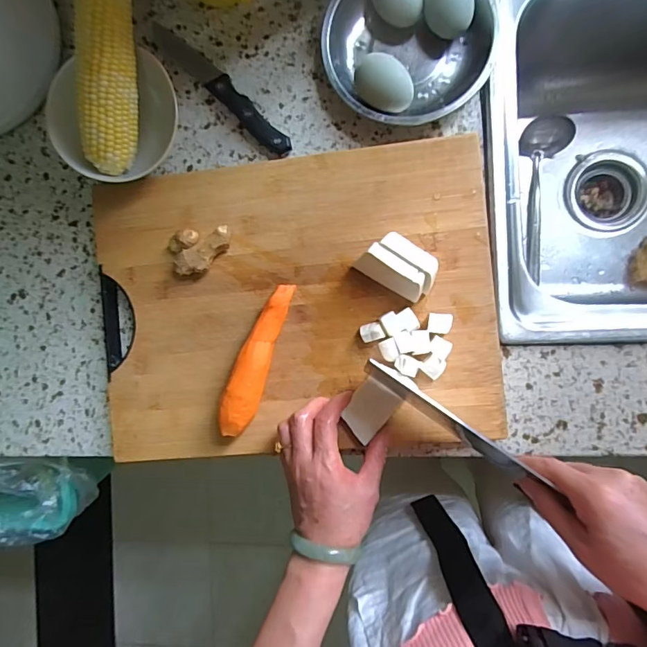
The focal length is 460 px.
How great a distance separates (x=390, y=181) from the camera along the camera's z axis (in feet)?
1.459

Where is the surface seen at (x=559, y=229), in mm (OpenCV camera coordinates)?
(334, -133, 648)

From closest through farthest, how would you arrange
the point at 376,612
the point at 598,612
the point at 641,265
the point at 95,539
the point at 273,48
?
the point at 598,612, the point at 376,612, the point at 273,48, the point at 641,265, the point at 95,539

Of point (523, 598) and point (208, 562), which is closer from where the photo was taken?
point (523, 598)

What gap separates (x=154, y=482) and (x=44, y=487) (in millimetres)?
798

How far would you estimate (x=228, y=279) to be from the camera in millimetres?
465

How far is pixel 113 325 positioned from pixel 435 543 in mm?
413

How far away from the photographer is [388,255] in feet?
1.352

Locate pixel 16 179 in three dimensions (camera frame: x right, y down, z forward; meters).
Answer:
(-0.350, -0.164, 0.520)

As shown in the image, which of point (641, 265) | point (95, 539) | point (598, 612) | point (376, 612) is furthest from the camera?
point (95, 539)

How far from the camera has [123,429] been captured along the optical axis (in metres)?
0.473

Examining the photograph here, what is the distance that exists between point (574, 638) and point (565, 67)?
2.189 ft

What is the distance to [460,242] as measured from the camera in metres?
0.438

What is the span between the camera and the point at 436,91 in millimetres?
463

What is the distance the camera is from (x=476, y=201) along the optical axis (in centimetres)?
43.7

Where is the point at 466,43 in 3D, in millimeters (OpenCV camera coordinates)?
(144, -282, 459)

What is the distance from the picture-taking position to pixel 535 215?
0.646 metres

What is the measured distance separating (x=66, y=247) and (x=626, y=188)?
741 millimetres

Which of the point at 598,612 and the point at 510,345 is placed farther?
the point at 510,345

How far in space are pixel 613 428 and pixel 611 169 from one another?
413 millimetres

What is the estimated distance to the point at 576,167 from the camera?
64.7cm

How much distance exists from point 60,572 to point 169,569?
0.314 metres

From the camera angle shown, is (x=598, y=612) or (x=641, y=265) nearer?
(x=598, y=612)
